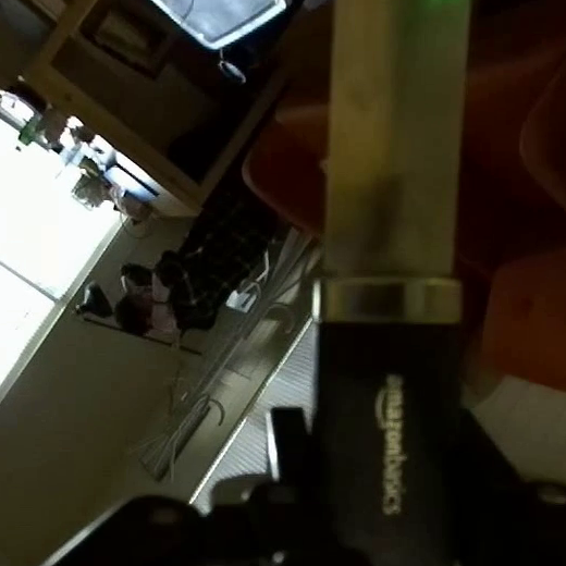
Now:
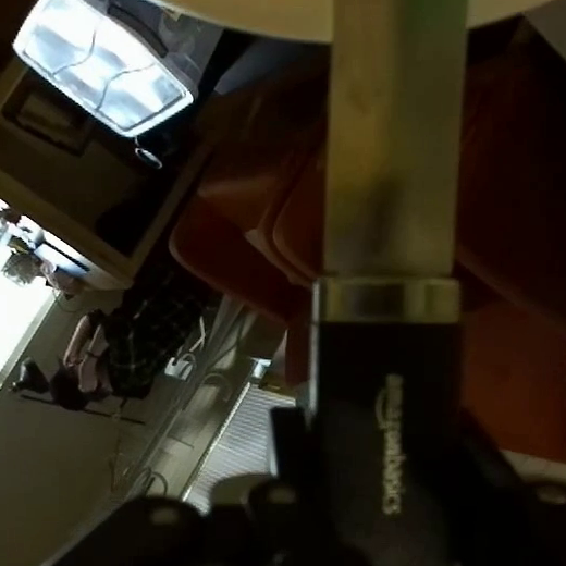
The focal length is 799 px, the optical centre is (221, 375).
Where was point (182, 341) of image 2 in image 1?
[246, 273]
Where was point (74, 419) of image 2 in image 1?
[135, 345]
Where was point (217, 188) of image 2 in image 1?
[294, 114]
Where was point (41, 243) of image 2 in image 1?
[113, 165]
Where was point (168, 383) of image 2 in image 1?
[229, 315]
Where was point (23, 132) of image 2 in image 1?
[99, 51]
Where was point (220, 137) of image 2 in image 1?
[299, 63]
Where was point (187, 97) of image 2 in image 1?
[280, 3]
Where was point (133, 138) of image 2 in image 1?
[218, 51]
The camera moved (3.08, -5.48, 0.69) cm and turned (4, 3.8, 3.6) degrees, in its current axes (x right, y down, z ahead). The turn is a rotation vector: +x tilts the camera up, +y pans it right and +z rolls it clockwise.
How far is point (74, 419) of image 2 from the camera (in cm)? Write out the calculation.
Same point in image 1: (135, 345)
Lens distortion: small
Without the rotation = (135, 345) rotated by (-4, -3.8, -3.6) degrees = (81, 408)
Shift in y = 408 - 419 = -11 px
Pixels from centre = 408 - 375 = 33 px
Depth = (focal length · move down - pixels from centre · move ahead) / shift = (799 · (-5.48) - 33 · 0.69) / (-11) = (-4378.52 - 22.77) / (-11) = -4401.29 / (-11) = 400.1 cm
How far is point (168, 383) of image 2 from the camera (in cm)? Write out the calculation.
Same point in image 1: (229, 315)
Lens distortion: small
Without the rotation = (229, 315) rotated by (-4, -3.8, -3.6) degrees = (174, 372)
Shift in y = 372 - 383 = -11 px
Pixels from centre = 372 - 375 = -3 px
Depth = (focal length · move down - pixels from centre · move ahead) / shift = (799 · (-5.48) - (-3) · 0.69) / (-11) = (-4378.52 - (-2.07)) / (-11) = -4376.45 / (-11) = 397.9 cm
